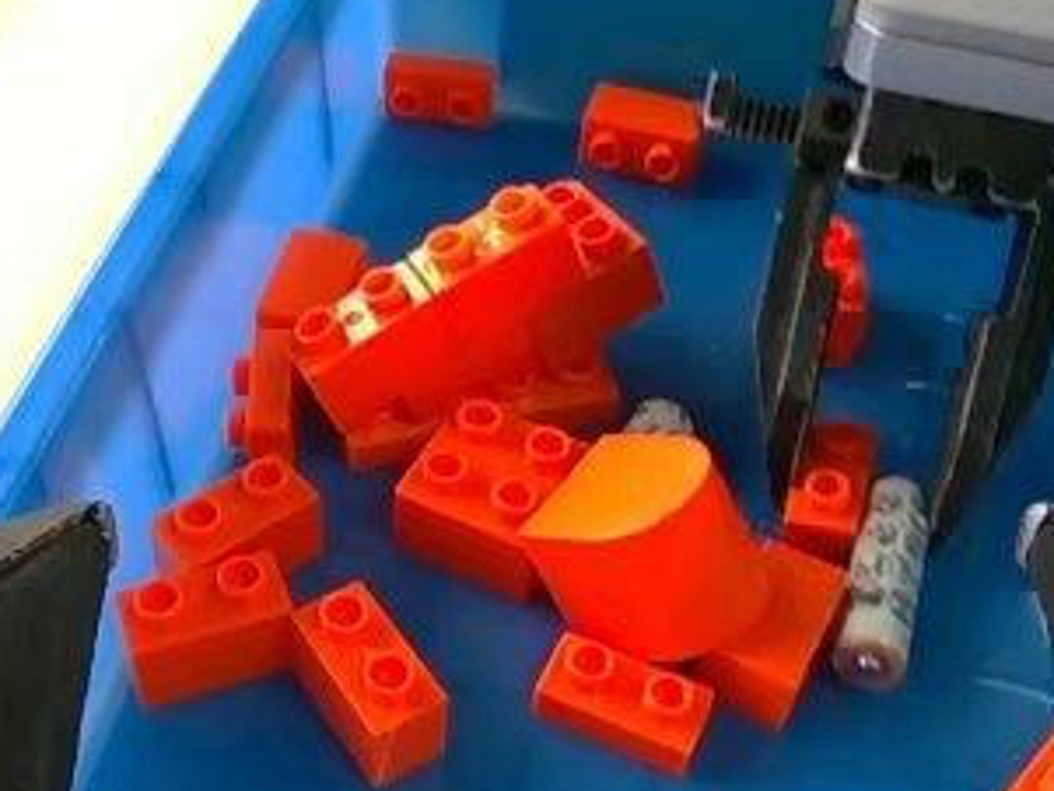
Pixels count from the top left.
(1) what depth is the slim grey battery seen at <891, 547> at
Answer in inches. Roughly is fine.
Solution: 10 inches.
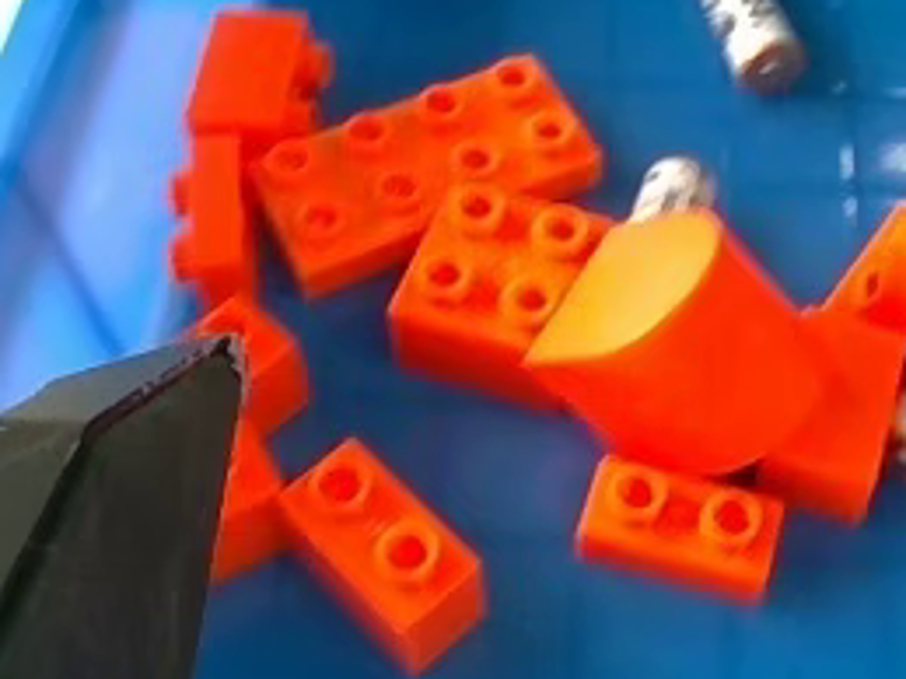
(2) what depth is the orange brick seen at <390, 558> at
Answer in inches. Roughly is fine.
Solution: 8 inches.
